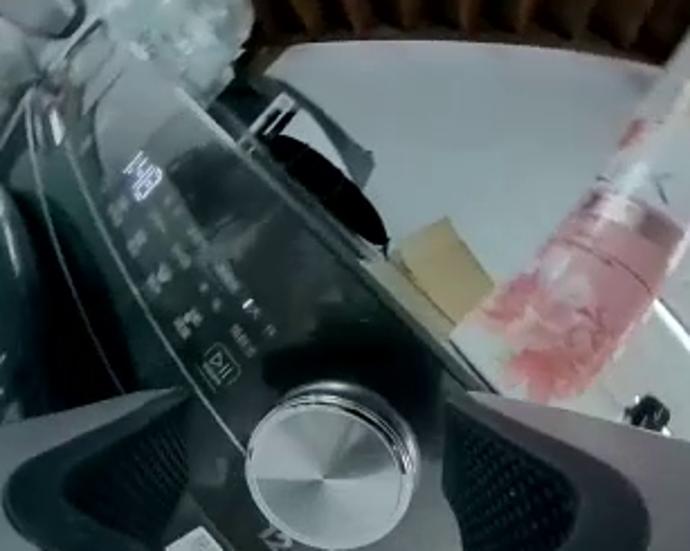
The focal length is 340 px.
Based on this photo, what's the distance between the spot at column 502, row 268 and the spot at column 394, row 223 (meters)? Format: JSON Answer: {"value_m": 0.53}
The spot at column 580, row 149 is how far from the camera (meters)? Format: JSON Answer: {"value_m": 1.35}
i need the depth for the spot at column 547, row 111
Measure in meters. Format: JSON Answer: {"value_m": 1.36}
